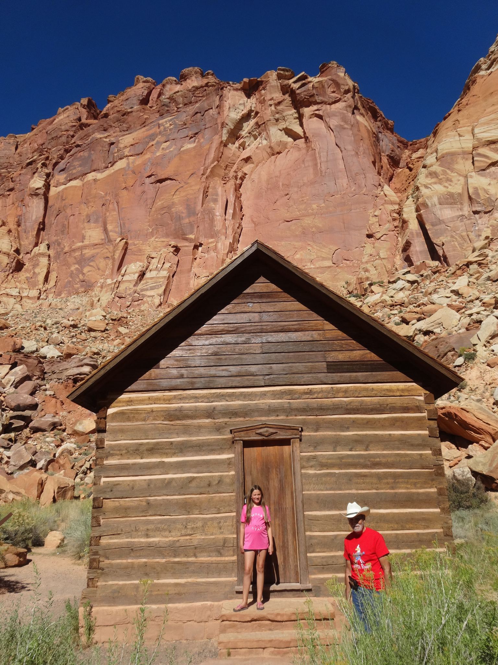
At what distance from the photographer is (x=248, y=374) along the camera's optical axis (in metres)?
6.81

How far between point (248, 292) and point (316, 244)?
32.2 m

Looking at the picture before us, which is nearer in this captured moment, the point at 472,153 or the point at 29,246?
the point at 472,153

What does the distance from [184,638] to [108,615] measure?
1.06 meters

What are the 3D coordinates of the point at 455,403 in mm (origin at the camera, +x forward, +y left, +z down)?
(14531, -6901, 2355)

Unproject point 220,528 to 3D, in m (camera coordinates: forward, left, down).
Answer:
(6.11, 0.40, 2.75)

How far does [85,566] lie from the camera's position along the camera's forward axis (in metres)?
9.98

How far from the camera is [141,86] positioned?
57.1 meters

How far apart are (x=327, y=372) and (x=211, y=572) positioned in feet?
10.8

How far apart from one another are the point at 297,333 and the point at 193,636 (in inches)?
174

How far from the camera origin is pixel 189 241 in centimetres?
4231

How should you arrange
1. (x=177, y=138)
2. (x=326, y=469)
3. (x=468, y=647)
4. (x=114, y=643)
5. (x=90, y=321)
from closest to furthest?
(x=468, y=647)
(x=114, y=643)
(x=326, y=469)
(x=90, y=321)
(x=177, y=138)

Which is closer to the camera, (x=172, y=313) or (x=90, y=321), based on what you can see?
(x=172, y=313)

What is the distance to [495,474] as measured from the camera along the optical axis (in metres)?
11.3

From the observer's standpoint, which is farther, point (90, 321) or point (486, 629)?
point (90, 321)

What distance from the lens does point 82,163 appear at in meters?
51.0

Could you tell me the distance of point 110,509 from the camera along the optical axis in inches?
246

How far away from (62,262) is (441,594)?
4850cm

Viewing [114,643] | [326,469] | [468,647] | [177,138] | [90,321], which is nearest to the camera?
[468,647]

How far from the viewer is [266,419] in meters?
6.55

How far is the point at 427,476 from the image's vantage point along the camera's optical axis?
20.8ft

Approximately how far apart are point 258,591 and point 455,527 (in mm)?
5927

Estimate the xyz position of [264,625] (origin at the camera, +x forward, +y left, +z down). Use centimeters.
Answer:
(536, -19, 360)
